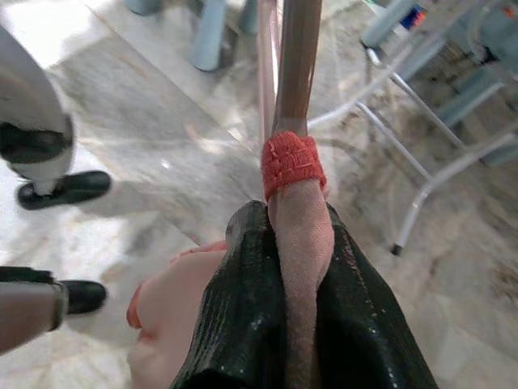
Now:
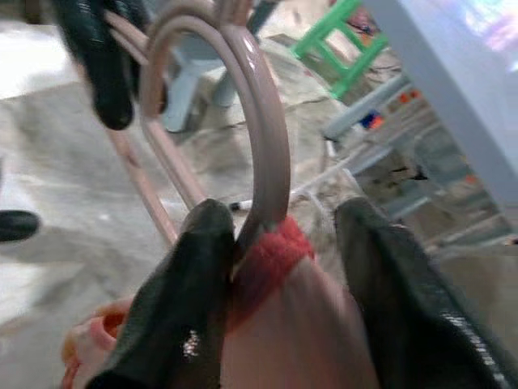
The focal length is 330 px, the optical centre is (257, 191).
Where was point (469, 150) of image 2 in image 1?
out of view
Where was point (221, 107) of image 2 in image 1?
[251, 35]
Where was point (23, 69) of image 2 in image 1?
[54, 34]
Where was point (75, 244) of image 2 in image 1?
[146, 194]
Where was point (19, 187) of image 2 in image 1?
[85, 150]
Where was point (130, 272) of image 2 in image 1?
[202, 212]
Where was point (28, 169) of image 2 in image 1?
[86, 132]
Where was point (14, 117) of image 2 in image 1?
[59, 84]
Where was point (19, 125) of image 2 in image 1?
[66, 91]
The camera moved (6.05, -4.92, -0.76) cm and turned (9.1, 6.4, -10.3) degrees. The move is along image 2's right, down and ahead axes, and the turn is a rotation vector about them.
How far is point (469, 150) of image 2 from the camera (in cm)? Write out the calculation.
Match in image 1: out of view, so can't triangulate
Depth by eye ≈ 42.9 cm
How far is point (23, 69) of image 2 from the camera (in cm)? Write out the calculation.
Match in image 1: (54, 34)
Lens distortion: small
Corrected for the turn = (54, 34) rotated by (-9.1, -6.4, 10.3) degrees = (44, 49)
Shift in x = 44 − 23 = 21 px
Pixels from centre = 44 − 257 = -213 px
Depth = (focal length × move right − pixels from centre × move ahead) ÷ shift = (330 × 6.05 − (-213) × (-0.76)) ÷ 21 = (1996.5 − 161.88) ÷ 21 = 1834.62 ÷ 21 = 87.4 cm
